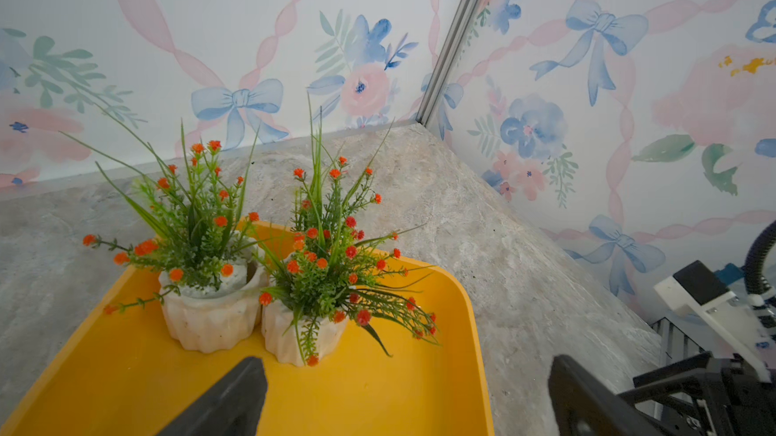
From the end effector fingertips to the white pot @ (x=277, y=316) it is 22.6 centimeters.
Along the gripper's pointing direction, the potted gypsophila @ (x=327, y=289) lies ahead of the fingertips by 13.1 centimeters.
The left-right offset of the potted gypsophila @ (x=327, y=289) with respect to the end effector is 6.9 centimeters left.
